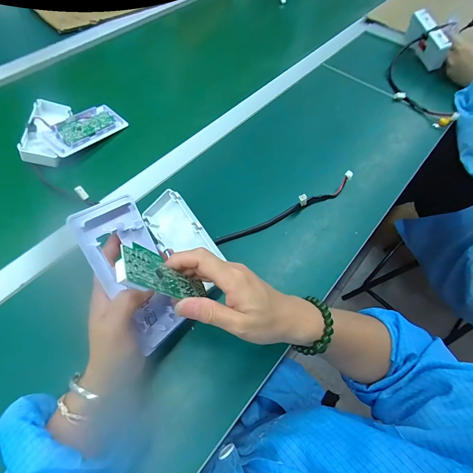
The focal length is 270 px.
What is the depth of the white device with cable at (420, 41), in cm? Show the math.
Endpoints: (425, 9), (427, 117)
True size ≈ 22.9 cm
Size in the image = √((427 − 425)² + (117 − 9)²) = 108 px
Distance from the camera = focal length × true size / size in the image = 270 × 22.9 / 108 = 57.2 cm
